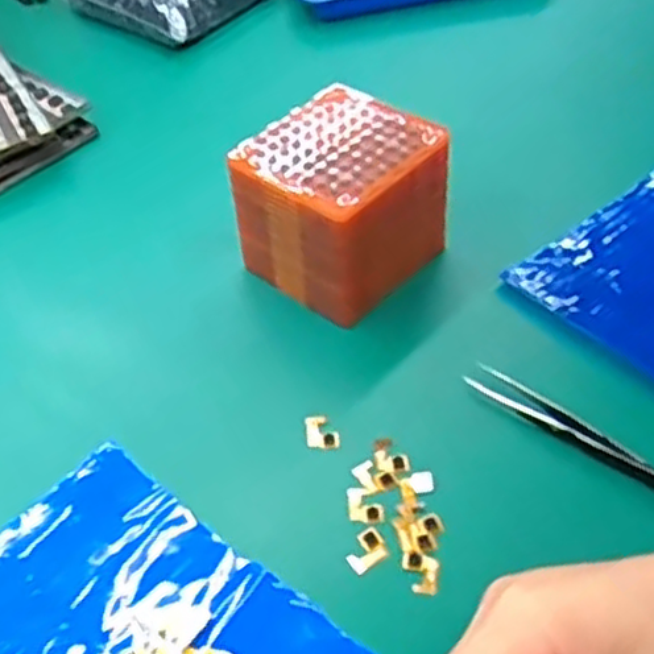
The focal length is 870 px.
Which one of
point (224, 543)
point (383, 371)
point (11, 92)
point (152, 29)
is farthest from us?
point (152, 29)

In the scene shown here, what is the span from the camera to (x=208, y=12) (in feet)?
2.238

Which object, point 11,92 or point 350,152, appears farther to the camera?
point 11,92

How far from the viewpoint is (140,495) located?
402 mm

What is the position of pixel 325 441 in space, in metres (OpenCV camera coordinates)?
(-0.001, 0.054, 0.416)

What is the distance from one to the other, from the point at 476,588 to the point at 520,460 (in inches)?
2.61

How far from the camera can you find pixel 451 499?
1.277 ft

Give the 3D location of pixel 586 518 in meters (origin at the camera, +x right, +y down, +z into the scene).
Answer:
(0.111, 0.082, 0.379)

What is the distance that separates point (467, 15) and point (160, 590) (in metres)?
0.530

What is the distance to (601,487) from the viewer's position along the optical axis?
38.7cm

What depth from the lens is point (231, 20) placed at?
2.326ft

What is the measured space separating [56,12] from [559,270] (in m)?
0.521

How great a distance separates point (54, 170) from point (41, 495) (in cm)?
26.2

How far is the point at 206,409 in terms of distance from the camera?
0.432 meters

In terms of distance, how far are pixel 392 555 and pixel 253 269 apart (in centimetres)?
19.1

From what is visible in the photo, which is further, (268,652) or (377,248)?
(377,248)

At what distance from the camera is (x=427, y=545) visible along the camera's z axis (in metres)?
0.376

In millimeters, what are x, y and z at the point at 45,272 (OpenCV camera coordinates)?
(-170, -33, 520)

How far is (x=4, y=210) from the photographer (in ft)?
1.846

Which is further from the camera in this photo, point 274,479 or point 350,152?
point 350,152

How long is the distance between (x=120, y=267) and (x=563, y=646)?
0.355 meters

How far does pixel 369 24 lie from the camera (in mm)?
701

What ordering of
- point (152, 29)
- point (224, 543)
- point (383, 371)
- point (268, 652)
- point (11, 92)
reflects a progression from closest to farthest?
1. point (268, 652)
2. point (224, 543)
3. point (383, 371)
4. point (11, 92)
5. point (152, 29)
